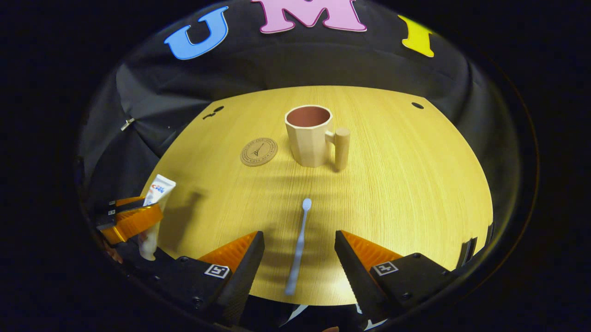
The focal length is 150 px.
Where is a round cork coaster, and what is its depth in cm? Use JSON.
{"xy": [258, 151], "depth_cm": 32.9}
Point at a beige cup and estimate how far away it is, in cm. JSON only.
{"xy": [310, 136], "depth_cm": 21.5}
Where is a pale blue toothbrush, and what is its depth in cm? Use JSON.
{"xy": [298, 244], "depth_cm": 19.6}
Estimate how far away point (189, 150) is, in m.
0.398
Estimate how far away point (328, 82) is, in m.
0.493
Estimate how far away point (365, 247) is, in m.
0.098
